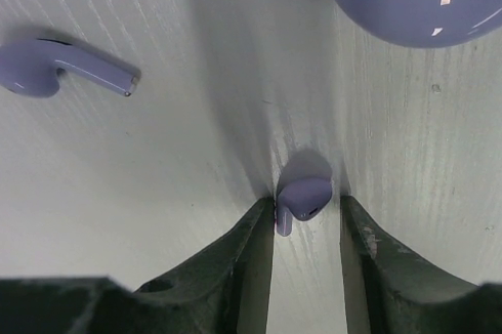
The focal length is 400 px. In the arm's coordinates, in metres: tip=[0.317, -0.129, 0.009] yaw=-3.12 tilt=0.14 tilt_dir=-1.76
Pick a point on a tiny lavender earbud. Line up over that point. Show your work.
Tiny lavender earbud: pixel (24, 68)
Where the gripper would land: (305, 201)
Error right in the picture ≈ -0.066 m
Error up in the picture ≈ 0.066 m
Picture right, in the arm's axes = (cos(yaw), sin(yaw)) = (cos(-3.12), sin(-3.12)) = (-1.000, -0.022)
Picture up, in the arm's axes = (-sin(yaw), cos(yaw)) = (0.022, -1.000)
Move = error right · picture right + error up · picture up = -0.066 · (-1.000, -0.022) + 0.066 · (0.022, -1.000) = (0.067, -0.065) m
Goal = tip + move = (0.317, -0.129) + (0.067, -0.065) = (0.384, -0.194) m
Distance to move = √(0.067² + (-0.065)²) = 0.093 m
Already lined up (within 0.02 m)? 0.093 ≥ 0.02, so no
